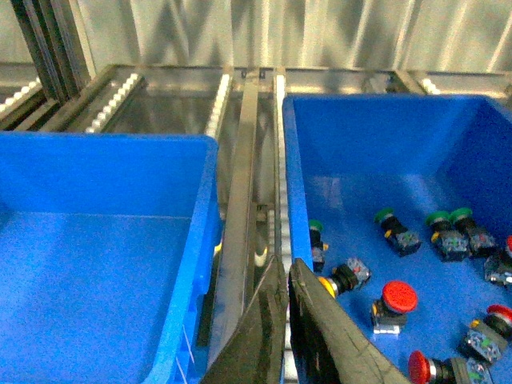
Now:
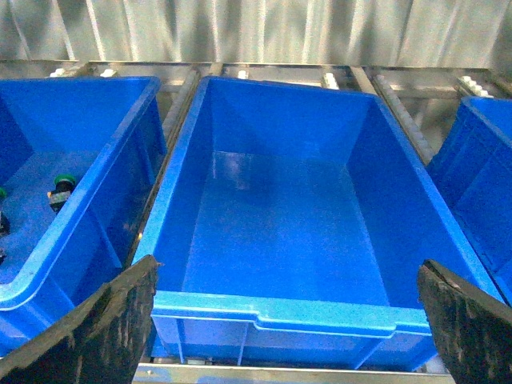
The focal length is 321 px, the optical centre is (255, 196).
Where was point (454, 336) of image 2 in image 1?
on the gripper
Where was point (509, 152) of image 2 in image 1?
out of view
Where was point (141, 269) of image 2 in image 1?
on the gripper
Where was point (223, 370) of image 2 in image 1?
out of view
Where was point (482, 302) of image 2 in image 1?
on the gripper
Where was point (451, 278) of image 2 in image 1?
on the gripper
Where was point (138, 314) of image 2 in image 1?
on the gripper
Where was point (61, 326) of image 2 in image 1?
on the gripper
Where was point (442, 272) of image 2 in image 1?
on the gripper
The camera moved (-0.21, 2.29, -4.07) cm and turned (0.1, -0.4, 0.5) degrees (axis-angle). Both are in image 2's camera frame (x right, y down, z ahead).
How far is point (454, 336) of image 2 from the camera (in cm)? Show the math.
Same point in image 1: it moves with the camera, so can't triangulate
Depth ≈ 8.3 cm
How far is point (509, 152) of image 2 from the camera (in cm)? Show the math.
Same point in image 1: out of view, so can't triangulate
Depth ≈ 46.4 cm
